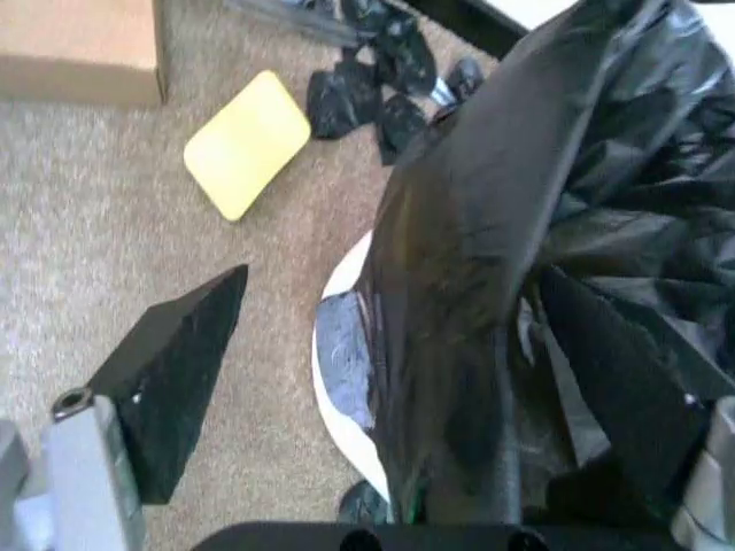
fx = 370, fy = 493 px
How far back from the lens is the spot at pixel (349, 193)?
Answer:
426 millimetres
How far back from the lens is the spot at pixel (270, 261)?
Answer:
383 millimetres
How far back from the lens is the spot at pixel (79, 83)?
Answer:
304 millimetres
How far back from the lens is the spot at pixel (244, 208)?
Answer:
358 millimetres
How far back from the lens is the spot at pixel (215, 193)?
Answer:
348 millimetres
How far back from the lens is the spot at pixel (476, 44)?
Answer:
513 millimetres
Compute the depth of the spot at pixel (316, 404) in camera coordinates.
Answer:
388 millimetres
